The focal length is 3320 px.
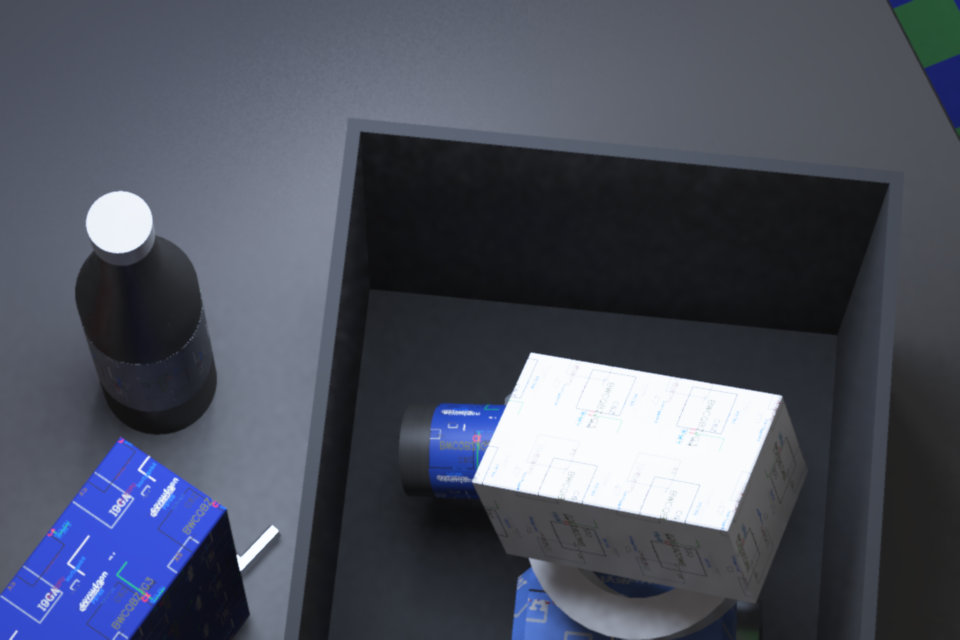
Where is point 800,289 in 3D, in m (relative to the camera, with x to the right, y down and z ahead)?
(0.163, -0.015, 1.688)

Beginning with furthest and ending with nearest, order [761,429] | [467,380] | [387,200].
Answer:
[467,380] → [387,200] → [761,429]

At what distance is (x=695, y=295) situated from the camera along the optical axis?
67.41 inches

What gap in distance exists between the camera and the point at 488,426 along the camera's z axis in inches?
64.20

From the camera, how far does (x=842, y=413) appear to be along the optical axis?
1672 millimetres

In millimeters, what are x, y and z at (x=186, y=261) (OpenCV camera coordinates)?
(-142, -28, 1605)

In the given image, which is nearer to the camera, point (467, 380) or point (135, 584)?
point (135, 584)

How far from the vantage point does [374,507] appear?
171.4cm

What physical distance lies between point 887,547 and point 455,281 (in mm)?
262

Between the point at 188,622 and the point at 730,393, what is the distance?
28.6 centimetres

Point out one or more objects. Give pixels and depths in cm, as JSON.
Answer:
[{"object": "box", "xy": [642, 476], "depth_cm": 148.7}]

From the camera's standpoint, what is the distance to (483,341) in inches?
68.68

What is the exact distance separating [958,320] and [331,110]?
35.3cm

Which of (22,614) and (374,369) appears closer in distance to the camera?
(22,614)

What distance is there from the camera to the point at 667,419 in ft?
4.929

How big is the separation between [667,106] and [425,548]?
0.280 metres

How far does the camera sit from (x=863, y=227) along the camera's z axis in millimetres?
1599

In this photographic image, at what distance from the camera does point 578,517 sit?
1501 millimetres
